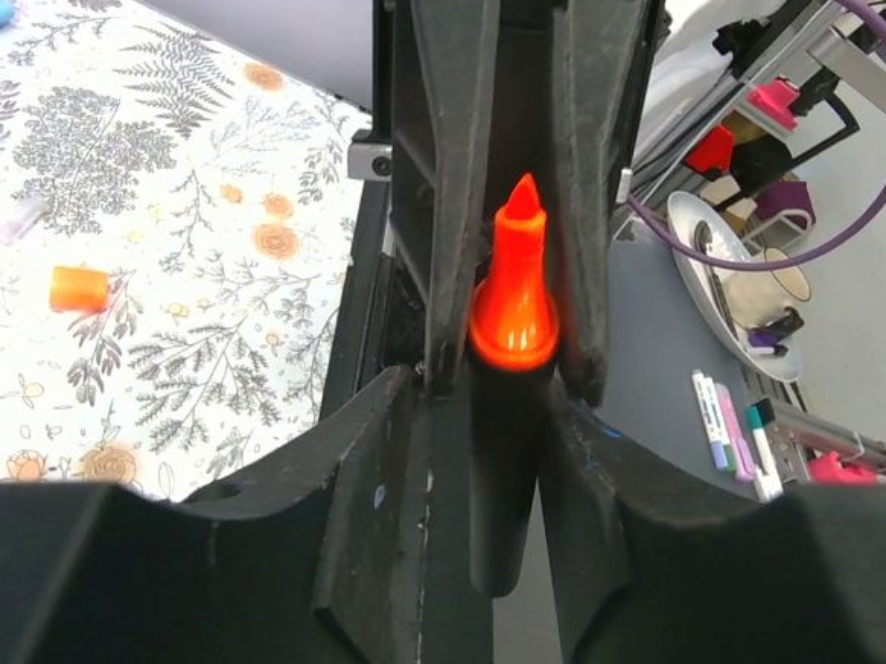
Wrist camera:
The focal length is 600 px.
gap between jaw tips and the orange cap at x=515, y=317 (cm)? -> 5.5
